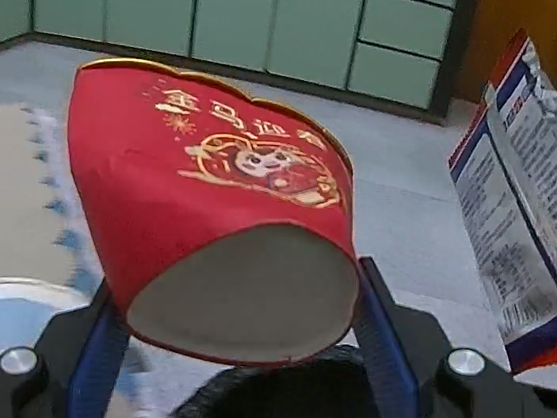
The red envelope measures 57 millimeters across.
